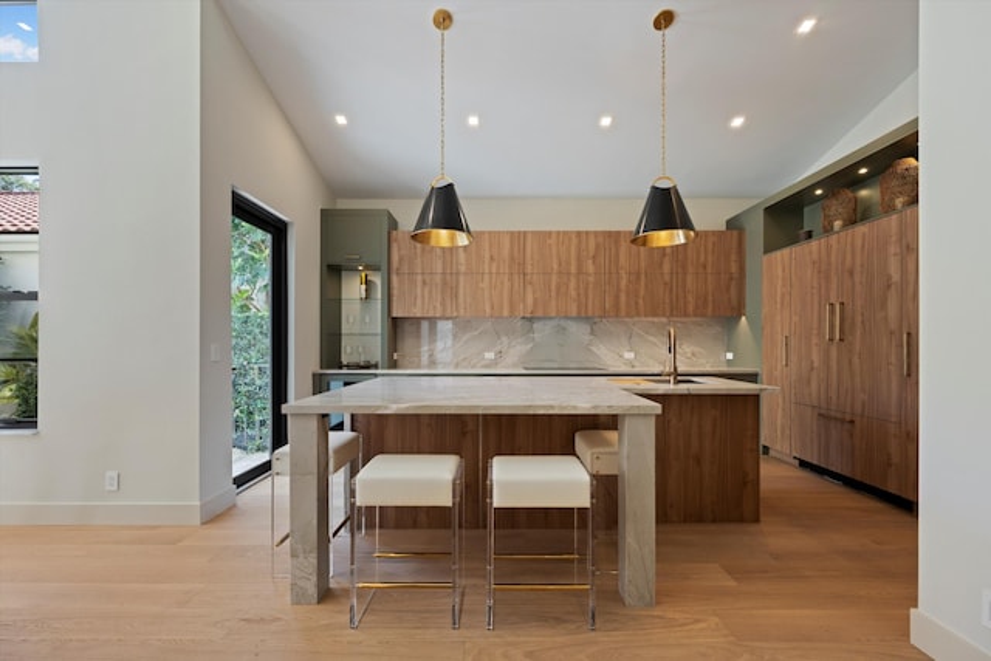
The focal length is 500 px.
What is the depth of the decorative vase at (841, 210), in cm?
403.1
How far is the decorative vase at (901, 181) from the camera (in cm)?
336.1
